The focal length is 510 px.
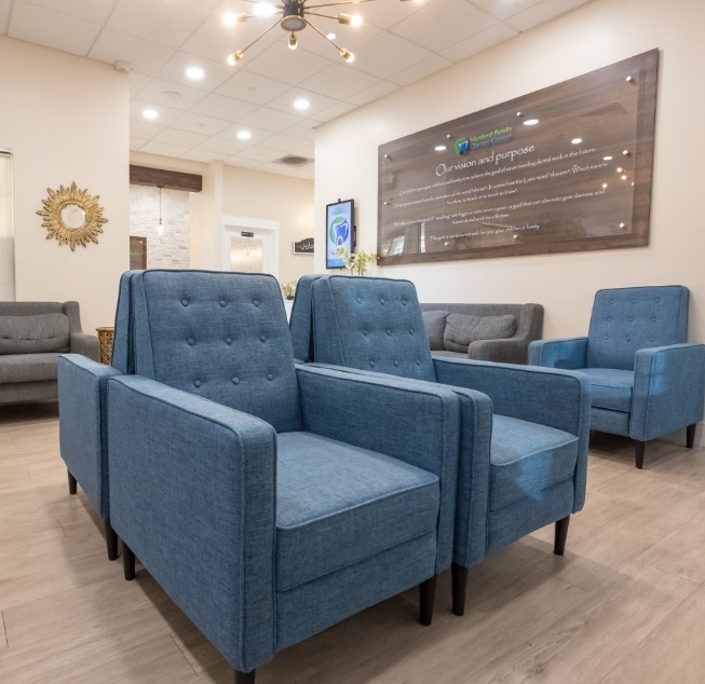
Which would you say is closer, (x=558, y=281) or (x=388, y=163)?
(x=558, y=281)

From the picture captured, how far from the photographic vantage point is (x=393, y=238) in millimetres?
5246

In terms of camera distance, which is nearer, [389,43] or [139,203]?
[389,43]

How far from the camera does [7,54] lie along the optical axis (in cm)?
424

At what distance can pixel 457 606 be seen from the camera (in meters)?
1.42

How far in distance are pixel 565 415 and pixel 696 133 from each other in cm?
246

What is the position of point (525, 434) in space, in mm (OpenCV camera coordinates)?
(553, 295, 1618)

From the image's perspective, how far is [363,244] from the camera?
562 cm

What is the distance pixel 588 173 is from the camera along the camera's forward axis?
3.60 metres

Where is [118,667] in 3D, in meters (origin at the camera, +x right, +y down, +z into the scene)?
(-0.56, 0.77, 1.20)

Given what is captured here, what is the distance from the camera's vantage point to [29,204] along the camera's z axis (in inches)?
174

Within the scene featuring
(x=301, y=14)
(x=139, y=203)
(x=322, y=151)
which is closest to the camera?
(x=301, y=14)

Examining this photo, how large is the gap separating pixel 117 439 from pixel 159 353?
280mm

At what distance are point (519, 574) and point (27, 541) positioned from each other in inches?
67.6

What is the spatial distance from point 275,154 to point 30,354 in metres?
4.72

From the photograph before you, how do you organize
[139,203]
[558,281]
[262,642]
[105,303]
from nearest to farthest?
[262,642] < [558,281] < [105,303] < [139,203]

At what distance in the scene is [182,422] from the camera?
110 cm

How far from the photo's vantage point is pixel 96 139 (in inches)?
185

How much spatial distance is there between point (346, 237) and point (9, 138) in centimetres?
324

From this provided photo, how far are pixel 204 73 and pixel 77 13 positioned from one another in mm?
1193

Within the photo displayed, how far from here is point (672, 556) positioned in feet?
5.80

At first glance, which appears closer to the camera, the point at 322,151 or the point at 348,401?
the point at 348,401

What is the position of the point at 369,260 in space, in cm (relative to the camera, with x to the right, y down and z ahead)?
(19, -88, 545)
